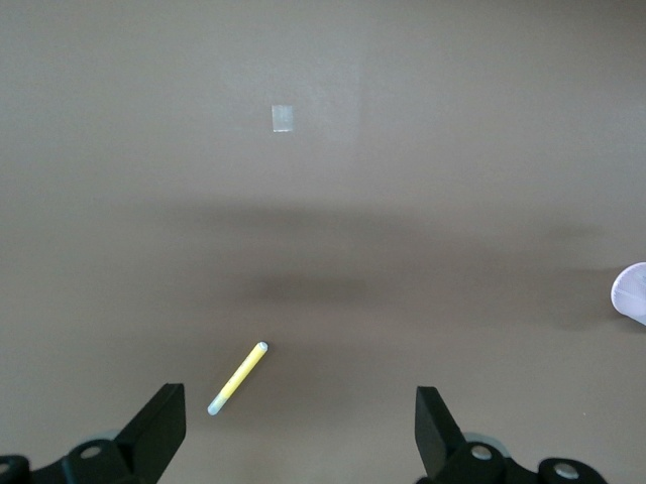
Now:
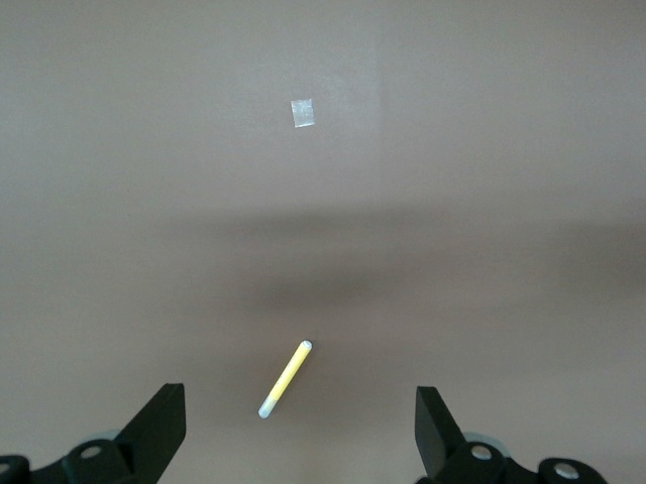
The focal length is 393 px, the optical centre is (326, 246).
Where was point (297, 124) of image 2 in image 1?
[275, 129]
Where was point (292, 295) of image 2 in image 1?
[253, 296]
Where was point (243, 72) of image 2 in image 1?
[227, 70]
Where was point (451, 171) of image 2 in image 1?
[420, 192]
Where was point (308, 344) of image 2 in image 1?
[264, 345]
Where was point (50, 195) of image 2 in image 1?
[12, 168]
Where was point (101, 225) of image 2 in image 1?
[64, 205]
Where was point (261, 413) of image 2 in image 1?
[210, 410]
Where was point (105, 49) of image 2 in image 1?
[87, 28]
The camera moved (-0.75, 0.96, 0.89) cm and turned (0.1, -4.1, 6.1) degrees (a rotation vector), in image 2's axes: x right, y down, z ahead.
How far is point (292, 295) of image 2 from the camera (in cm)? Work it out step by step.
Match in image 1: (253, 296)
Lens distortion: small
Without the rotation = (253, 296) rotated by (-0.1, 4.1, -6.1) degrees = (287, 302)
Disparity in y = 302 - 295 = 7 px, too small to triangulate
Depth by eye ≈ 52.2 cm
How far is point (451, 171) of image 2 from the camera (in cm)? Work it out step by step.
Match in image 1: (420, 192)
Lens distortion: small
Without the rotation = (420, 192) rotated by (-0.1, 4.1, -6.1) degrees = (444, 180)
Disparity in y = 180 - 171 = 9 px, too small to triangulate
Depth by eye ≈ 48.1 cm
